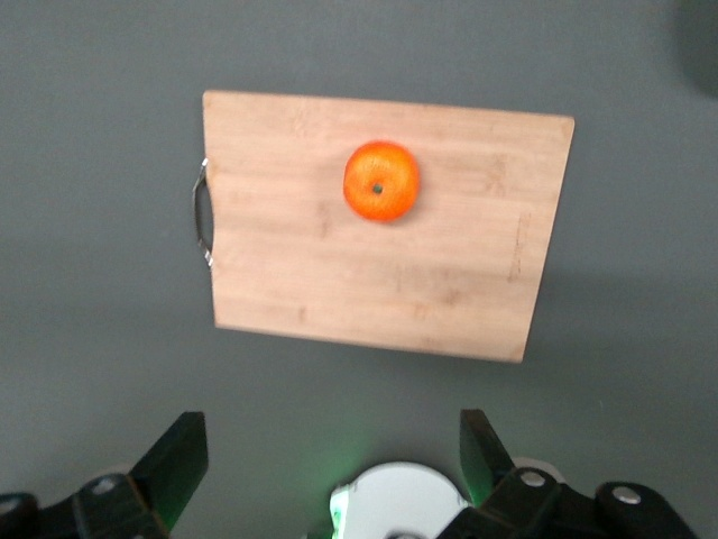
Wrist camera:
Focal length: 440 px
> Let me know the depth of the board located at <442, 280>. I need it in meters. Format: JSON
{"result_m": 0.427}
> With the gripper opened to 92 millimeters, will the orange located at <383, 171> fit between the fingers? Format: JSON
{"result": true}
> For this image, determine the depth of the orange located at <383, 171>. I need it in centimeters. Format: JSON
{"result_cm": 35.0}
